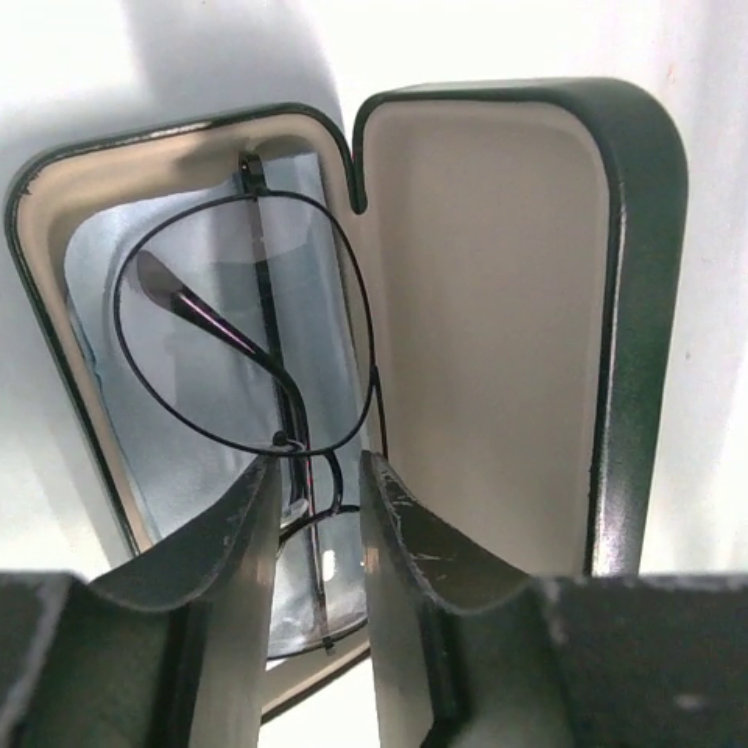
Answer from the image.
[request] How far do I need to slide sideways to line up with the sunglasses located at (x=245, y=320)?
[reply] Compared with the fingertips, the sunglasses located at (x=245, y=320) sits off to the side by 0.016 meters left.
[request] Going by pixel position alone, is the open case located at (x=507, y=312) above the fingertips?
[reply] Yes.
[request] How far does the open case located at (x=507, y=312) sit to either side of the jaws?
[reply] The lateral offset of the open case located at (x=507, y=312) from the gripper fingertips is 0.032 meters right.
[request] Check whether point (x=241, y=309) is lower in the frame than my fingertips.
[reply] No.
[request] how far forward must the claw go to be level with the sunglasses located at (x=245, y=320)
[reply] Depth-wise, along the approach, the sunglasses located at (x=245, y=320) lies in front of the fingers by 0.017 meters.
